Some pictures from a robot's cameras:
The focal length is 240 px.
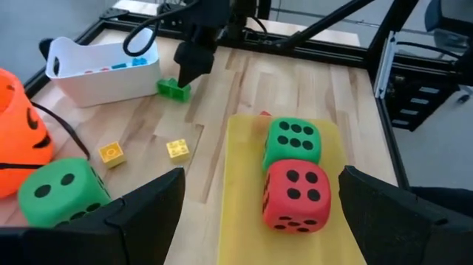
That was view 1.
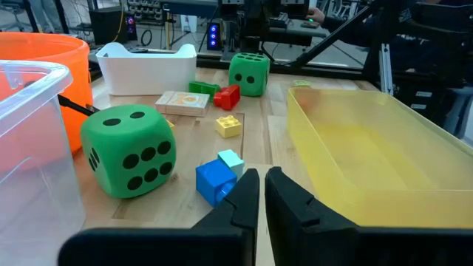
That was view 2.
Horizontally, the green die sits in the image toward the left.
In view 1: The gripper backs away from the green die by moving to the right.
